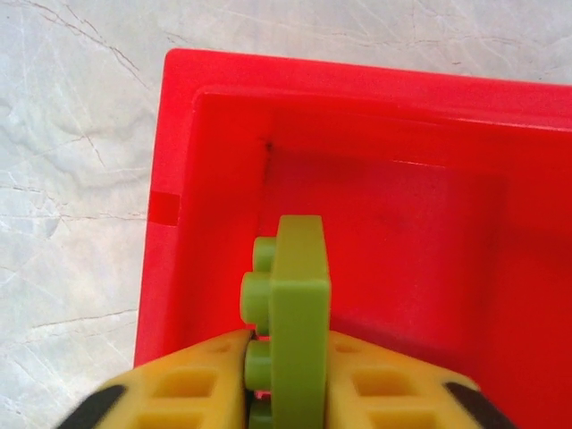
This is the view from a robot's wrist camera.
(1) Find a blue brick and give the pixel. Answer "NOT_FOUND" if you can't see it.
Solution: NOT_FOUND
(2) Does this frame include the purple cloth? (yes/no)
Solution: no
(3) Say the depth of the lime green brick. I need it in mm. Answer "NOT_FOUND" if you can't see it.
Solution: roughly 58 millimetres
